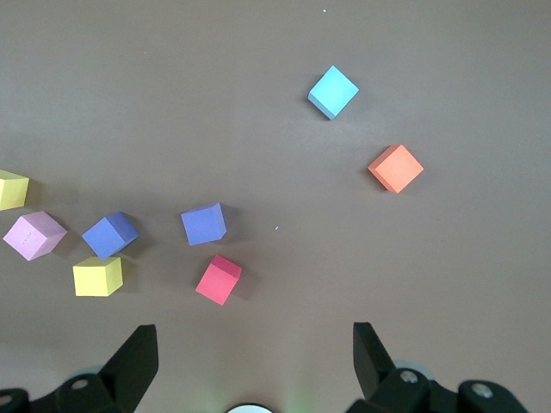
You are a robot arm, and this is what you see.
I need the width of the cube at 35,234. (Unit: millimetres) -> Something like 84 mm.
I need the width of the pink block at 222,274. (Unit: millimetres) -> Something like 57 mm.
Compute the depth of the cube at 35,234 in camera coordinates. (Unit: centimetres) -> The cube at 35,234 sits about 60.9 cm away.
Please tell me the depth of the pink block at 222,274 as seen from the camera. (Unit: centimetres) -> Somewhere near 61.3 cm.
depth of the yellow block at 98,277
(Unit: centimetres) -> 61.8 cm, roughly.
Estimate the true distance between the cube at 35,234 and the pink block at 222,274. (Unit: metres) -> It's about 0.353 m.
